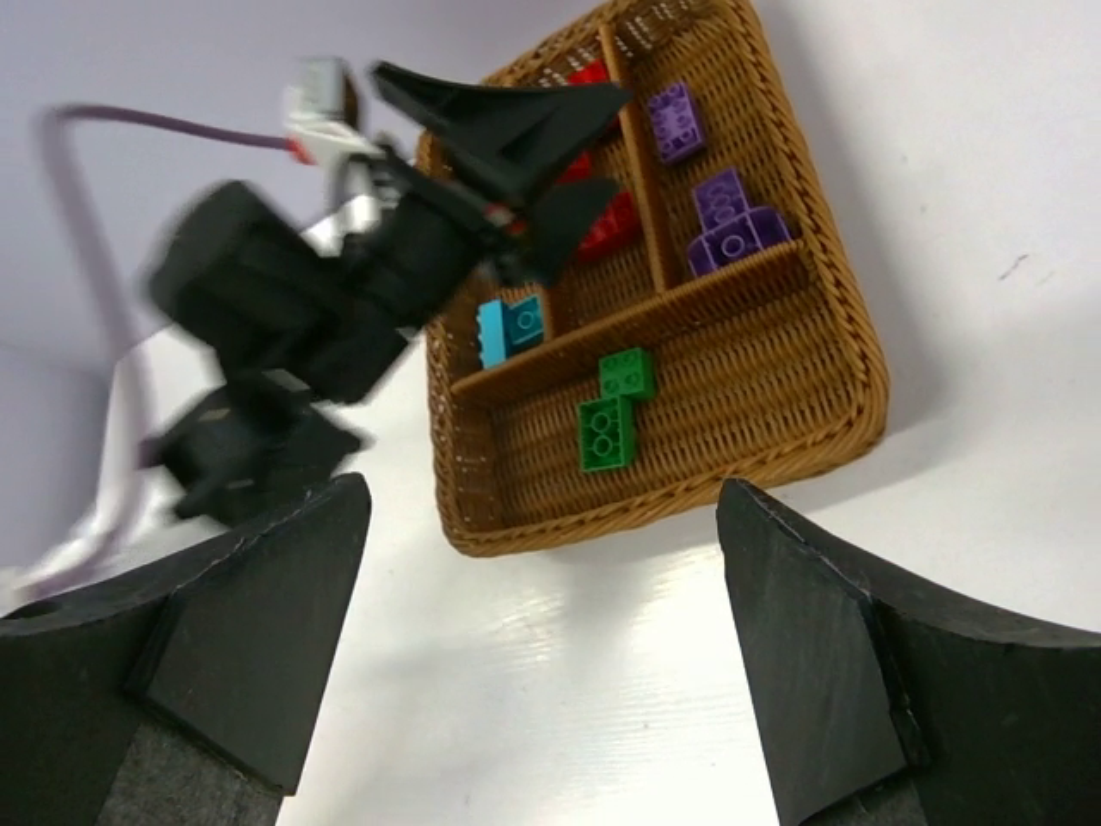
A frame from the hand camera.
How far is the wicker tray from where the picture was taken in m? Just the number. 0.423
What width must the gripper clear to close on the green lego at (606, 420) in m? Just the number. 0.037
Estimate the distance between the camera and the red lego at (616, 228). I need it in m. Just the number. 0.497
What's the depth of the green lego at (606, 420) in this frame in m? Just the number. 0.460
